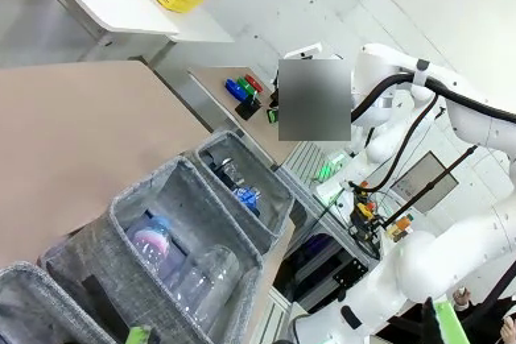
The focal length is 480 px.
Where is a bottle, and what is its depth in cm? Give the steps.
Location: (151, 239)
Edge pixels: (144, 226), (167, 253)
Size in pixels = sqrt((167 - 144)^2 + (253 - 226)^2) = 35 px
Actual size ≈ 5.2 cm
Distance = focal length * actual size / size in pixels = 480 * 5.2 / 35 = 71.3 cm
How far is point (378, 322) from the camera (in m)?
1.011
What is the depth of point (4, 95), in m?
0.641
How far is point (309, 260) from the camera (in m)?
2.521
